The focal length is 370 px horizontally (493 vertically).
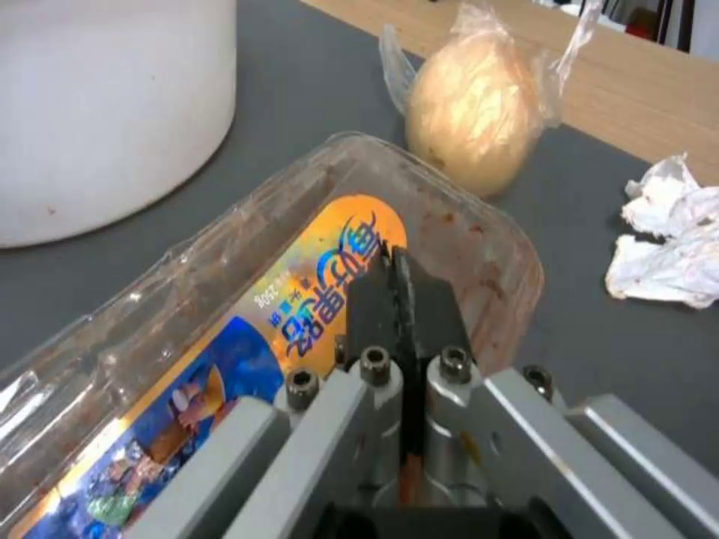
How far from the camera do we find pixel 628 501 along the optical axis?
0.182 ft

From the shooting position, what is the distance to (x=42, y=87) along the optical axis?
134mm

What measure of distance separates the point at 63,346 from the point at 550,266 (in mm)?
224

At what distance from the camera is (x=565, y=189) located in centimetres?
22.7

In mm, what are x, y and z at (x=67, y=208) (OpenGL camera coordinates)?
(-134, 20, -165)

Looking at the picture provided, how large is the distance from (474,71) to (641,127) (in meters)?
0.180

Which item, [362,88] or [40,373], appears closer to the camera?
[40,373]

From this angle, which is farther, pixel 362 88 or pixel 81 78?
pixel 362 88

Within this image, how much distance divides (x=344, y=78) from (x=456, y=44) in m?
0.114

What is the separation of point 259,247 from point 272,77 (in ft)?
0.502

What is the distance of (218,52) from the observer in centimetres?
20.0

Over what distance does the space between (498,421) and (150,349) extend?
0.132 metres

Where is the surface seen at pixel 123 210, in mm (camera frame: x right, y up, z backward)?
(-119, 22, -182)

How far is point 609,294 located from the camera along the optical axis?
18.0 cm

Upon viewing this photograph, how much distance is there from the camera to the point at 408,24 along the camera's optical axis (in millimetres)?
375

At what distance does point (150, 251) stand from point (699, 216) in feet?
0.920

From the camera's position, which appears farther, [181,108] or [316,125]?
[316,125]

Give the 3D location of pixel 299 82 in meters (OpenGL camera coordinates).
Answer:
(-0.047, 0.108, -0.282)

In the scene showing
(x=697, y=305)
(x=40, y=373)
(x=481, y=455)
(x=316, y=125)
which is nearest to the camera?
(x=481, y=455)

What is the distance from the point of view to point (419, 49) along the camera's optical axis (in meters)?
0.339

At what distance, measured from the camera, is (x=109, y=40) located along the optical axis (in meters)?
0.142

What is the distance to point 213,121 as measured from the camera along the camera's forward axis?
0.704 feet

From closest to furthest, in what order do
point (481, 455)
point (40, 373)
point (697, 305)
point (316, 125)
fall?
point (481, 455) < point (40, 373) < point (697, 305) < point (316, 125)
